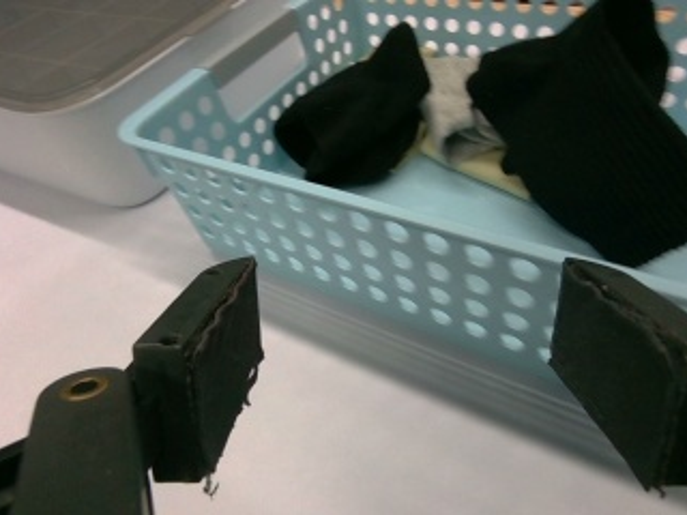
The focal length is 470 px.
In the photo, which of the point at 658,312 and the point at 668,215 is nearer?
the point at 658,312

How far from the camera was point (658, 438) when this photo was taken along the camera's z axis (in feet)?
0.220

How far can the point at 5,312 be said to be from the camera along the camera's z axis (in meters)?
0.270

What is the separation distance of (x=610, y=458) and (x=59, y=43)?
45.6cm

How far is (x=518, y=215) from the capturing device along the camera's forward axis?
25.0 centimetres

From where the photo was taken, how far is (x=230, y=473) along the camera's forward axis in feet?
0.617

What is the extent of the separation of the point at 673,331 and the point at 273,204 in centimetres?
15.3

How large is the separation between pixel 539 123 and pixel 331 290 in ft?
0.423

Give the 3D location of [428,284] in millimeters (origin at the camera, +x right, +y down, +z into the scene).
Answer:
(33, 10, 178)

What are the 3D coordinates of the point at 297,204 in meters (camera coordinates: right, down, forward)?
(-0.018, -0.021, 0.186)

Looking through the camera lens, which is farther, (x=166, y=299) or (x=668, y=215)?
(x=166, y=299)

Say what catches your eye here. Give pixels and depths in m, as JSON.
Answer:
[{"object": "socks", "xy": [359, 114], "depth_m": 0.265}, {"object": "basket wall", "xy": [428, 267], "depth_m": 0.170}]

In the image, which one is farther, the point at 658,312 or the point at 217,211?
the point at 217,211

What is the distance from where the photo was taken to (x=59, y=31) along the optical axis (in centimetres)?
39.6

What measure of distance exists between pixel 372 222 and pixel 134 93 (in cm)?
18.9

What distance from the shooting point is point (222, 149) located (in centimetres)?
26.8

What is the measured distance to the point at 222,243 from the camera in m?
0.254

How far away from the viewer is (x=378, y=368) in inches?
8.15
